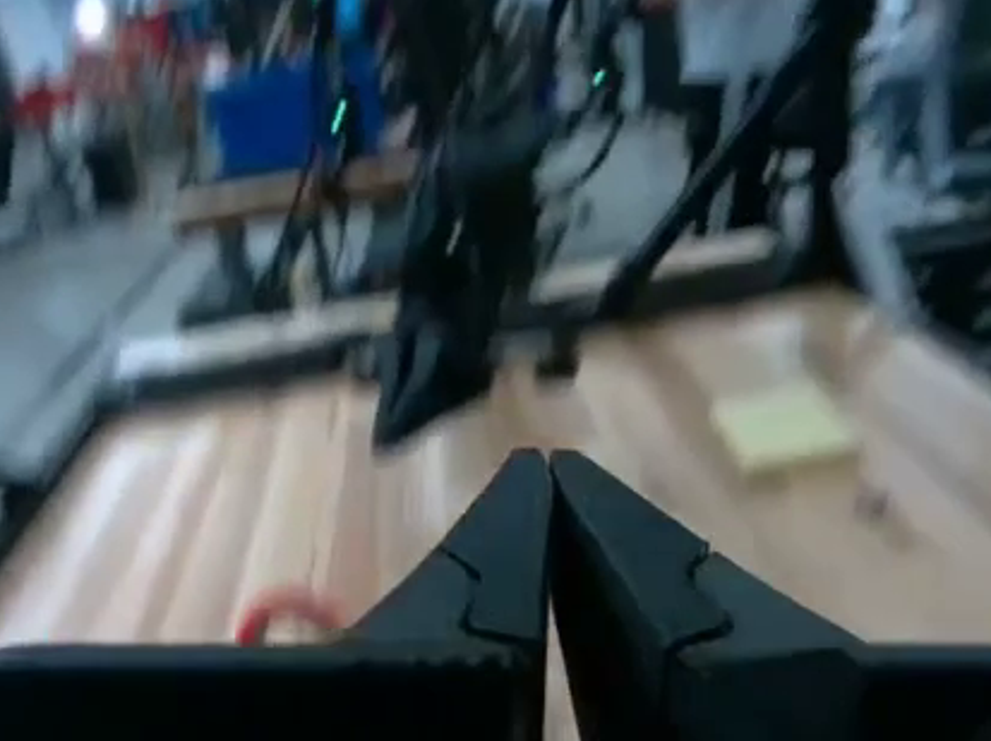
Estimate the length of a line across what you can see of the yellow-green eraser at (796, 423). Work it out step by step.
Physical size ≈ 8.5 cm
Edge pixels: (726, 441), (840, 413)
Size in the image = √((840 - 726)² + (441 - 413)²) = 117 px
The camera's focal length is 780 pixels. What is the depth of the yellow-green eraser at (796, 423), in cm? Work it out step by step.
Depth = focal length × physical size / size in the image = 780 × 8.5 / 117 = 56.7 cm
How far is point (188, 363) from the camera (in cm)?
81.6
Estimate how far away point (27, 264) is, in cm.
487.4
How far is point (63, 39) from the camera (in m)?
4.645
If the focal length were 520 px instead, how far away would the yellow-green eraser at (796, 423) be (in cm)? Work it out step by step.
Depth = focal length × physical size / size in the image = 520 × 8.5 / 117 = 37.8 cm
